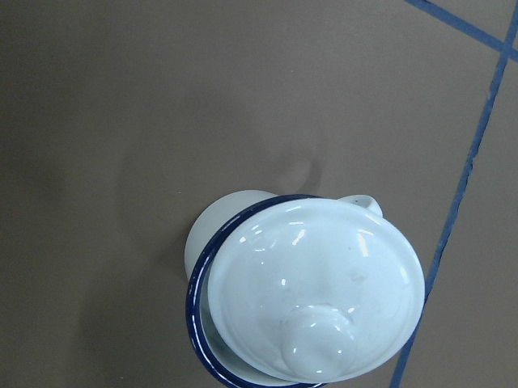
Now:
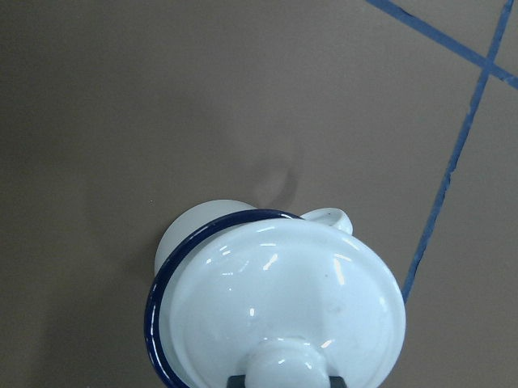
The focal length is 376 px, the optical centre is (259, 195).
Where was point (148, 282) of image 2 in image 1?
[178, 271]
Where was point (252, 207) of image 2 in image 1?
[278, 195]
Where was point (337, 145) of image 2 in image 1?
[360, 133]
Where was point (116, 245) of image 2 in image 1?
[146, 237]
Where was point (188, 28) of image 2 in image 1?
[212, 21]
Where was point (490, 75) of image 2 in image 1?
[509, 59]
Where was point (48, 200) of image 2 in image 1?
[80, 194]
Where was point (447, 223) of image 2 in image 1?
[471, 209]
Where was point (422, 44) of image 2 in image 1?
[441, 31]
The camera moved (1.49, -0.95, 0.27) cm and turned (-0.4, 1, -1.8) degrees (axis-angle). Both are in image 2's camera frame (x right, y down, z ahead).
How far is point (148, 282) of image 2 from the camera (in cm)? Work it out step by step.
Match in image 1: (178, 271)
Lens distortion: small
Without the rotation = (178, 271) rotated by (0.4, -1, 1.8) degrees = (169, 266)
Shift in x = 169 − 148 = 21 px
Pixels from centre = 169 − 259 = -90 px
Depth = (focal length × move right − pixels from centre × move ahead) / shift = (376 × 1.49 − (-90) × 0.27) / 21 = (560.24 − (-24.3)) / 21 = 584.54 / 21 = 27.8 cm
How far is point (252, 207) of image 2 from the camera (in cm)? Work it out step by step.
Match in image 1: (278, 195)
Lens distortion: small
Without the rotation = (278, 195) rotated by (0.4, -1, 1.8) degrees = (271, 193)
Shift in x = 271 − 252 = 19 px
Pixels from centre = 271 − 259 = 12 px
Depth = (focal length × move right − pixels from centre × move ahead) / shift = (376 × 1.49 − 12 × 0.27) / 19 = (560.24 − 3.24) / 19 = 557 / 19 = 29.3 cm
